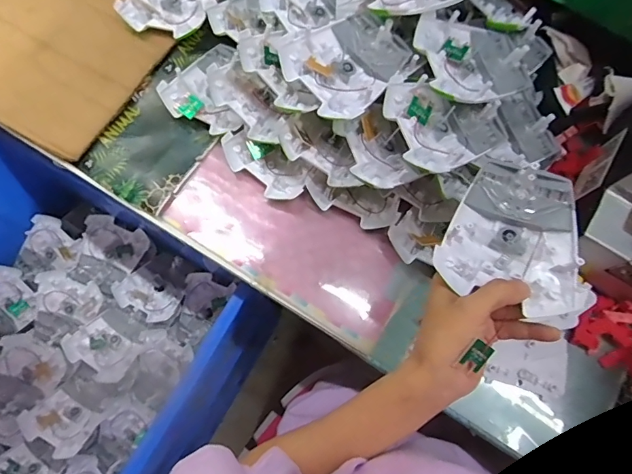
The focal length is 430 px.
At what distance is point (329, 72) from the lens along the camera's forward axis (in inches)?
15.91

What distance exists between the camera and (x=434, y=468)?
310 mm

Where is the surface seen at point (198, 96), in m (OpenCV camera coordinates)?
(-0.135, -0.162, 0.495)

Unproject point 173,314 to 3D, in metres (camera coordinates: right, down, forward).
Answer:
(-0.217, 0.118, 0.656)

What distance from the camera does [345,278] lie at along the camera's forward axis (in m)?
0.453

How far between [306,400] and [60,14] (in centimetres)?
55.6

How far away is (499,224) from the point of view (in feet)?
1.086

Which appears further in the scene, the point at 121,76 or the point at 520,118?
the point at 121,76

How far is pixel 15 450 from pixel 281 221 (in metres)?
0.525

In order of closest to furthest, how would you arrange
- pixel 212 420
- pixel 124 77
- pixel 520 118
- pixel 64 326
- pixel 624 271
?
pixel 624 271 → pixel 520 118 → pixel 124 77 → pixel 64 326 → pixel 212 420

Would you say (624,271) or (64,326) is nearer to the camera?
(624,271)

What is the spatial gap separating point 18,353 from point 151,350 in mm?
196

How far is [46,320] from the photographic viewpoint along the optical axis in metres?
0.655

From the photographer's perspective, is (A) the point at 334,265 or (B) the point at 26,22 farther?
(B) the point at 26,22

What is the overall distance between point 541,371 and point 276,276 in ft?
0.900

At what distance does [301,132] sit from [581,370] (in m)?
0.363

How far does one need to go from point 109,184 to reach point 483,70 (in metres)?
0.399

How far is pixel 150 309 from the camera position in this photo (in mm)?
659

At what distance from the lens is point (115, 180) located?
0.464 m

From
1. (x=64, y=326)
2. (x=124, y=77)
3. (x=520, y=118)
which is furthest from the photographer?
(x=64, y=326)

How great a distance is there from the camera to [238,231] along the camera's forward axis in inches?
18.01

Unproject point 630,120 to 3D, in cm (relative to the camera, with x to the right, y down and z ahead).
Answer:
(32.1, -11.9, 44.0)

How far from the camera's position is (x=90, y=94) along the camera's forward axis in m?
0.489
